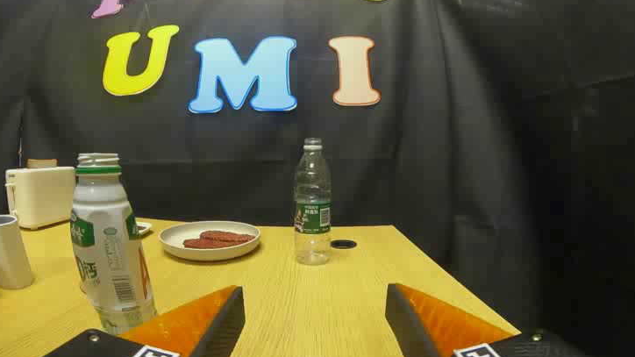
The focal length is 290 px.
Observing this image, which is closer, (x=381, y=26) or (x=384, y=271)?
(x=384, y=271)

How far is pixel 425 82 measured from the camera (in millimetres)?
796

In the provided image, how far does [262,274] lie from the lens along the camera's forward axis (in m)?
0.382

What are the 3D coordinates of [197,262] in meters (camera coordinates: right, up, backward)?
(-0.189, -0.153, -0.410)

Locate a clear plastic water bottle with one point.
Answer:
[312,203]

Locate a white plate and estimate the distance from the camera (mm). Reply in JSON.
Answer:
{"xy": [208, 240], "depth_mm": 465}

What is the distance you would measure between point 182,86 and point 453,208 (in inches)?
36.39

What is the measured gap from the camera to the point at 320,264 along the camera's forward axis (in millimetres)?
416

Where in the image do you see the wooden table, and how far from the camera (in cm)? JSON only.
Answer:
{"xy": [311, 342], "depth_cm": 22.1}

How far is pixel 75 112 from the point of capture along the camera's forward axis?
0.745m

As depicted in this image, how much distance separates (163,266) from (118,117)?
68.0 centimetres

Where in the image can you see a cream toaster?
(40, 196)

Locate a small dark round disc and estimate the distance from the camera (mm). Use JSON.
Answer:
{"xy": [344, 244], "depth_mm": 525}

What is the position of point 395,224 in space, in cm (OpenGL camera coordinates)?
(23.2, -15.6, -82.8)

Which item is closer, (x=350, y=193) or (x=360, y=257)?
(x=360, y=257)

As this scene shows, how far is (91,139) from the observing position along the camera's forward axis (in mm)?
752

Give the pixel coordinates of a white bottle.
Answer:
(109, 246)

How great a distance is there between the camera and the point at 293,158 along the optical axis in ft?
2.626

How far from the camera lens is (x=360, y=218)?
0.814 m

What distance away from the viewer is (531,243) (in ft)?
2.050

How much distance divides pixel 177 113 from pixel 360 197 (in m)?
0.614

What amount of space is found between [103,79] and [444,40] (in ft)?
3.910

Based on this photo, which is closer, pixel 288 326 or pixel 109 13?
pixel 288 326
